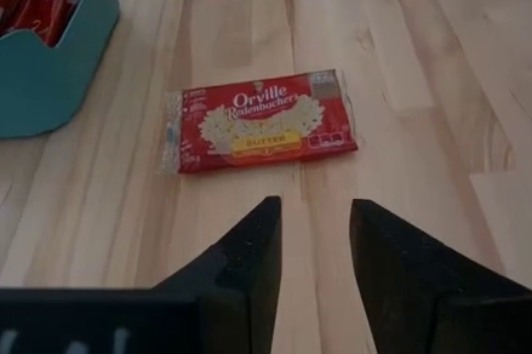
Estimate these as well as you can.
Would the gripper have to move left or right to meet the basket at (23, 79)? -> Should be left.
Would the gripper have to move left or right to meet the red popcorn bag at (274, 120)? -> Should be left.
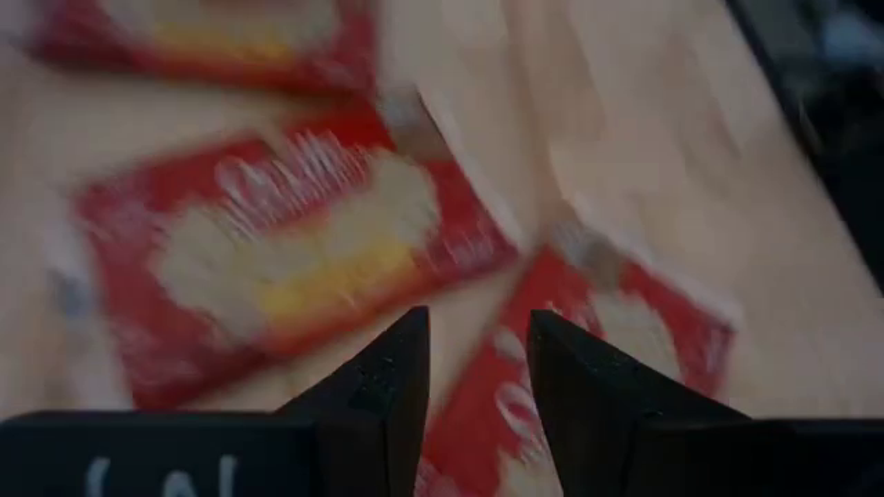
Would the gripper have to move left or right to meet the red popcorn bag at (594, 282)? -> Should be right.
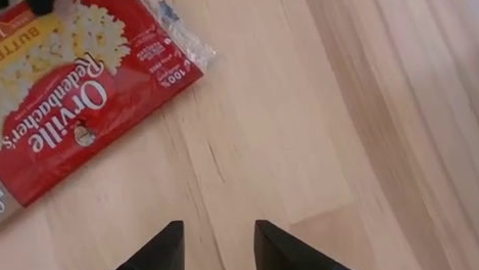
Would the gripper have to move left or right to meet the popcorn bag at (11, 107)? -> Should be left.
